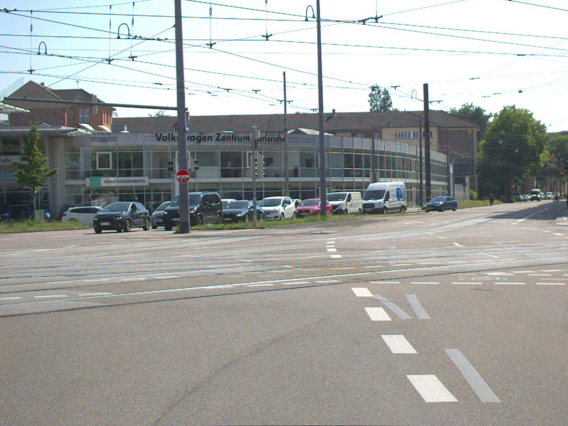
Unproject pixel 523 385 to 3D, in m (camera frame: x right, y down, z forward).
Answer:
(2.03, 1.46, 10.29)

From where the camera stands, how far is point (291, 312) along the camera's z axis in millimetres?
16040

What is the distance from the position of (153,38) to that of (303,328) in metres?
15.8

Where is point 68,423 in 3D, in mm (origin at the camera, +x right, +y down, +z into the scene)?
(-1503, 1462, 8513)

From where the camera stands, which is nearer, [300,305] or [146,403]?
[146,403]

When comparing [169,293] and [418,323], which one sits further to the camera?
[169,293]

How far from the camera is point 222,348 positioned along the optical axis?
12713 millimetres

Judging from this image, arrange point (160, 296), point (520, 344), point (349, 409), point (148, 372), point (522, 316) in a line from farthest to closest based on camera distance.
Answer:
point (160, 296)
point (522, 316)
point (520, 344)
point (148, 372)
point (349, 409)

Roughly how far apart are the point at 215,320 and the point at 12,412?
636 cm

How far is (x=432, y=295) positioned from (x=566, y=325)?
3804mm

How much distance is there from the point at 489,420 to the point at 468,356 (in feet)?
11.4

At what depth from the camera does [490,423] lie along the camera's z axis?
860cm

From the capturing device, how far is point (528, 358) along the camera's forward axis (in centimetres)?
1202

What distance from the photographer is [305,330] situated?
1430 centimetres

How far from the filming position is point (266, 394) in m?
9.83

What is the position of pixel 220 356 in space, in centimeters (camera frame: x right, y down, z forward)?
(-63, 143, 1215)

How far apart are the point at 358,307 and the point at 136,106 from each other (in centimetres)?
3719

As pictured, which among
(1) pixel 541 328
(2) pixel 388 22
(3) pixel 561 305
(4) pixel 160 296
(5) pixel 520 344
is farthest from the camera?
(2) pixel 388 22

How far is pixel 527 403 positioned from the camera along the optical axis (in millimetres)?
9400

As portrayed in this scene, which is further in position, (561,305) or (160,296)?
(160,296)

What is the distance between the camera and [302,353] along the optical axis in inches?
486

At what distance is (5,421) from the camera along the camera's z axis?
8.54m

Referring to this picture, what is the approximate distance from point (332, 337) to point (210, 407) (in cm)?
465
